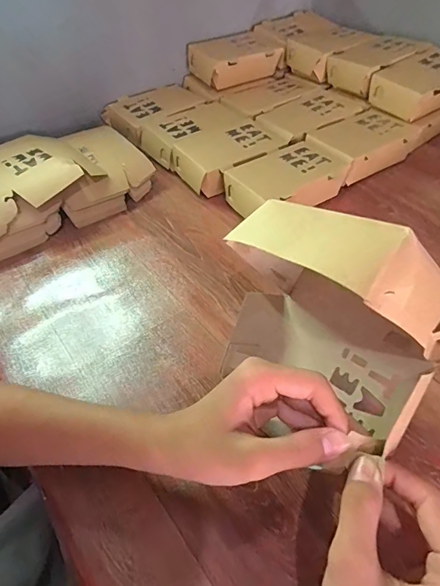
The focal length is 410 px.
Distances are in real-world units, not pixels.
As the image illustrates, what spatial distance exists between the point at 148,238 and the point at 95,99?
1.563 ft

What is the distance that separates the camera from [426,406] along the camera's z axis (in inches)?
14.67

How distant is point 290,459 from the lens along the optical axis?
0.823ft

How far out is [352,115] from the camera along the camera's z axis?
26.30 inches

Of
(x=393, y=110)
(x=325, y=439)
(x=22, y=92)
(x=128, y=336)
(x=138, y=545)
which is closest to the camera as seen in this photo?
(x=325, y=439)

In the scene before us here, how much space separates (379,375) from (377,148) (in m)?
0.413

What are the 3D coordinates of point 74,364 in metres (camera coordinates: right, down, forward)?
(-0.146, 0.071, 0.407)

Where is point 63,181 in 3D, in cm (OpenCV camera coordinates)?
(-19.6, -14.0, 50.1)

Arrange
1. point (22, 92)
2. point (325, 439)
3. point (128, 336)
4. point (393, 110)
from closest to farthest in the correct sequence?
point (325, 439) < point (128, 336) < point (393, 110) < point (22, 92)

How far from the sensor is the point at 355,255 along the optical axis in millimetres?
235

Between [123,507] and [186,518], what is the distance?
0.049m

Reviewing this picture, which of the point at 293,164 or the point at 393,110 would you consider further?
the point at 393,110

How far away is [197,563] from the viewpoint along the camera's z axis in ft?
0.962

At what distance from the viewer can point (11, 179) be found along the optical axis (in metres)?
0.512

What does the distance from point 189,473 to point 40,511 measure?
342 mm

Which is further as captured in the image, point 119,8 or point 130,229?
point 119,8

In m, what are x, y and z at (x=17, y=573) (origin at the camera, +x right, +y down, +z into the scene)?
(-0.223, 0.308, 0.446)

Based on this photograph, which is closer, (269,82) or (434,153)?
(434,153)

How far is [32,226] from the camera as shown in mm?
510

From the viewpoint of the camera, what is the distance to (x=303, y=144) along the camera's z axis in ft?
1.988

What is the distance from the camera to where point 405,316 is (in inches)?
9.17

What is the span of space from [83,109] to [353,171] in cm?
58.4

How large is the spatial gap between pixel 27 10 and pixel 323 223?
2.085 feet
